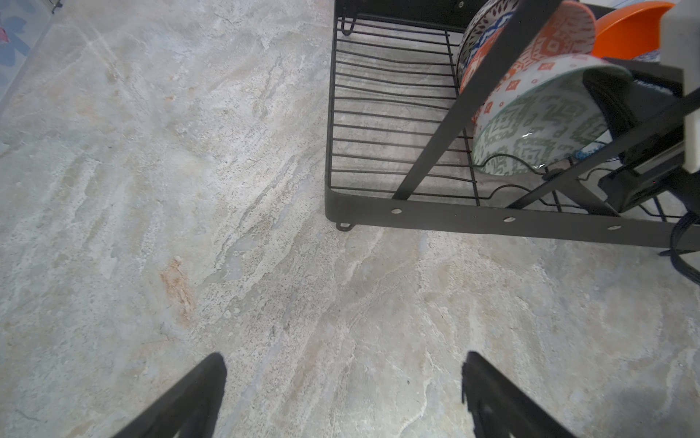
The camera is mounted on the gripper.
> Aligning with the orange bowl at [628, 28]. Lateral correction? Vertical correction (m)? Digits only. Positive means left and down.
(-0.300, -0.143)
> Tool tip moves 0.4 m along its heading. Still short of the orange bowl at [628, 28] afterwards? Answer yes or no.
No.
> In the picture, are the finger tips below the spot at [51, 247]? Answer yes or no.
Yes.
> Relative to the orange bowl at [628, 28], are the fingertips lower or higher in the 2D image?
Lower.
